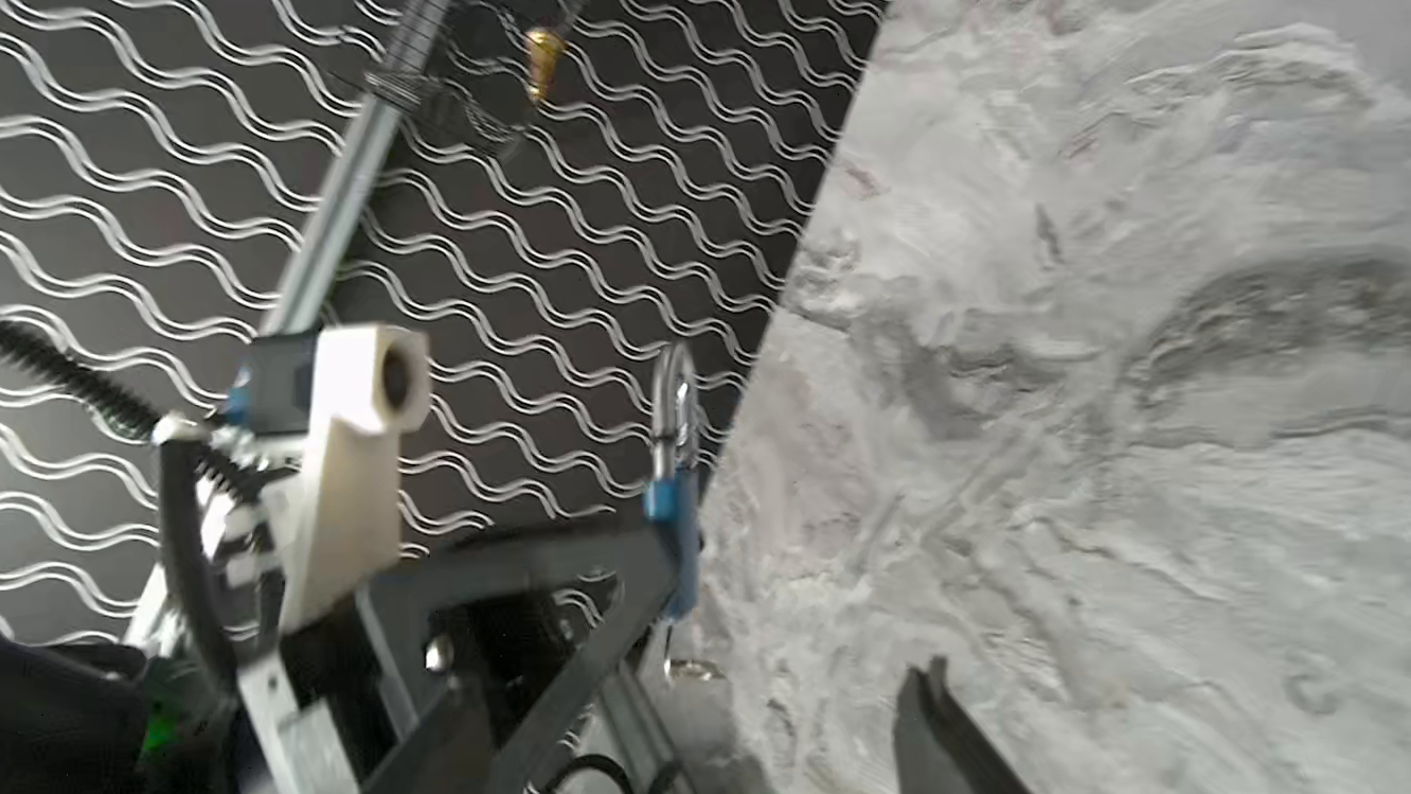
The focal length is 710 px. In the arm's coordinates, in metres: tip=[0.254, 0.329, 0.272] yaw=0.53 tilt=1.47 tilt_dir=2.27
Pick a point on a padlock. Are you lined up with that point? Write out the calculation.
Padlock: at (671, 503)
Where the gripper would land if lowered straight down: below the picture
Error right in the picture ≈ -0.052 m
Error up in the picture ≈ 0.079 m
Picture right, in the arm's axes = (cos(yaw), sin(yaw)) = (cos(0.53), sin(0.53)) = (0.863, 0.506)
Picture up, in the arm's axes = (-sin(yaw), cos(yaw)) = (-0.506, 0.863)
Move = error right × picture right + error up × picture up = -0.052 × (0.863, 0.506) + 0.079 × (-0.506, 0.863) = (-0.085, 0.042) m
New position = tip + move = (0.254, 0.329) + (-0.085, 0.042) = (0.169, 0.371) m
Distance to move = √((-0.085)² + 0.042²) = 0.095 m
Lined up (within 0.02 m)? 0.095 ≥ 0.02, so no
